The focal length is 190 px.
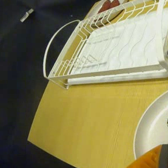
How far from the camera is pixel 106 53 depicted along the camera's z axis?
530mm

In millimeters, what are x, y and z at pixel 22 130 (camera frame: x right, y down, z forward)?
(-370, 278, 988)

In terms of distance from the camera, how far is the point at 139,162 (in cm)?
11.3

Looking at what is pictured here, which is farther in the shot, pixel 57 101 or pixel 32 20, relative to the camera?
pixel 32 20

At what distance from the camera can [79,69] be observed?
60.3 centimetres

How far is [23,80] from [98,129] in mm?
742

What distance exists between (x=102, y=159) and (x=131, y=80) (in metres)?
0.204

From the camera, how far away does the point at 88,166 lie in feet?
1.274

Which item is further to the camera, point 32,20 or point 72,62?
point 32,20

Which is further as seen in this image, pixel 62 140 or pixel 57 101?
pixel 57 101

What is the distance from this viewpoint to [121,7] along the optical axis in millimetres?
491

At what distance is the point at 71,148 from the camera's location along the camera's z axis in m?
0.467

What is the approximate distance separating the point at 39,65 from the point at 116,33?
666mm

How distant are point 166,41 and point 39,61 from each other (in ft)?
3.038

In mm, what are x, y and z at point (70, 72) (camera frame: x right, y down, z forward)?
(-47, -43, 634)

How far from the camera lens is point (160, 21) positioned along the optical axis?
9.79 inches

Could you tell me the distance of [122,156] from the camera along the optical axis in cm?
33.1

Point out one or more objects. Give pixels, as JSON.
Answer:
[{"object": "white wire dish rack", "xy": [119, 43]}]
